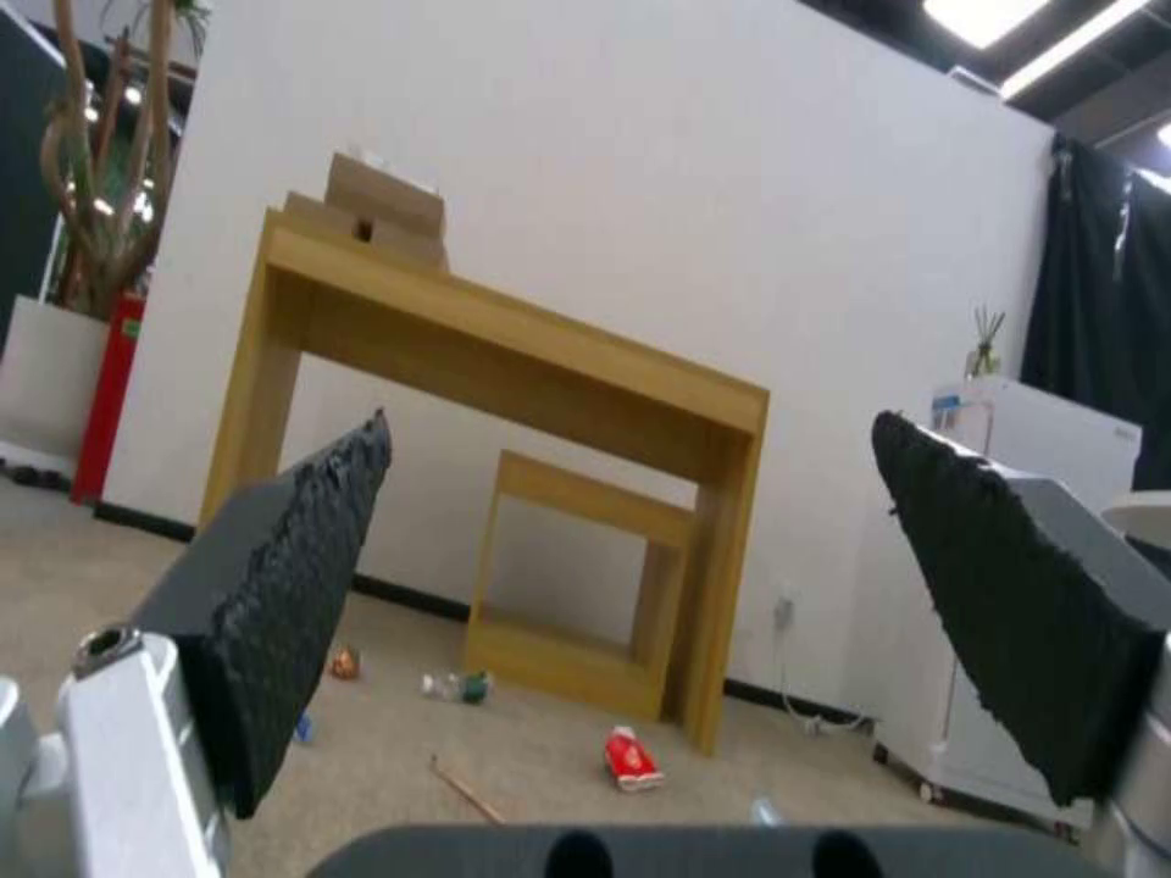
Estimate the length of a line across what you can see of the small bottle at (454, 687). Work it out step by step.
True size ≈ 15.9 cm
Edge pixels: (421, 687), (490, 687)
Apparent size = 490 - 421 = 69 px
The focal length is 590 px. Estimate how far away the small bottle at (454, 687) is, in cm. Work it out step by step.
Distance = focal length × true size / apparent size = 590 × 15.9 / 69 = 136.0 cm
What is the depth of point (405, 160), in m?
2.020
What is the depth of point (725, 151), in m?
2.213
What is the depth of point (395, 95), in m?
2.015
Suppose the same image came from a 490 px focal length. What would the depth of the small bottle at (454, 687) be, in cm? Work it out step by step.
Distance = focal length × true size / apparent size = 490 × 15.9 / 69 = 112.9 cm
